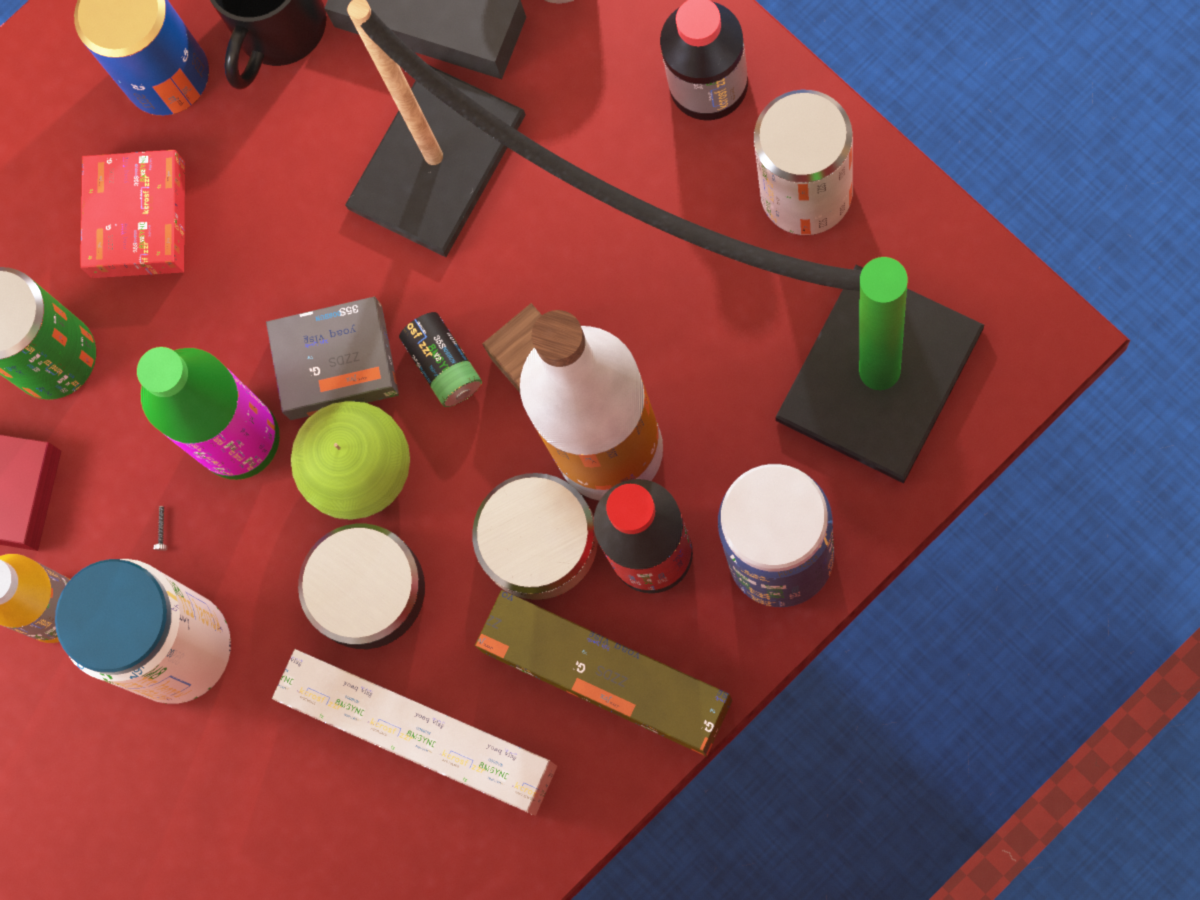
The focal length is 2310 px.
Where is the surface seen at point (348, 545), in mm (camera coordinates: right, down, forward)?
(-175, 67, 1609)

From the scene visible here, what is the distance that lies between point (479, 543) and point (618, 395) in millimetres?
213

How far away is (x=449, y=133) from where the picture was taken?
66.57 inches

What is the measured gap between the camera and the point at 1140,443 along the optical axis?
2.333 m

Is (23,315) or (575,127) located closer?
(23,315)

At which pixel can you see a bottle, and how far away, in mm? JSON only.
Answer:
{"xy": [589, 405], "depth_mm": 1424}

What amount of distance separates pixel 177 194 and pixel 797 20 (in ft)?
3.194

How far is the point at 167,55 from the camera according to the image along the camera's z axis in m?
1.650

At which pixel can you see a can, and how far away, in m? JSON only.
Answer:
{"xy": [145, 52], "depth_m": 1.626}

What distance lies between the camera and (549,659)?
61.87 inches

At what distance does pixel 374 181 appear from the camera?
66.49 inches

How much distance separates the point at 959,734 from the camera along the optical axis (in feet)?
7.508

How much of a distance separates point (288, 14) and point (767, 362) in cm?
42.6

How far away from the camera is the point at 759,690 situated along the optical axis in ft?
5.222

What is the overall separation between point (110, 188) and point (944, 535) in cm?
99.2

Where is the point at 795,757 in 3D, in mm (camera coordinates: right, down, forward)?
(195, 306, 2301)

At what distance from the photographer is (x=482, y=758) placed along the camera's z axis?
5.114 feet

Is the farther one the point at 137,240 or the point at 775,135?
the point at 137,240
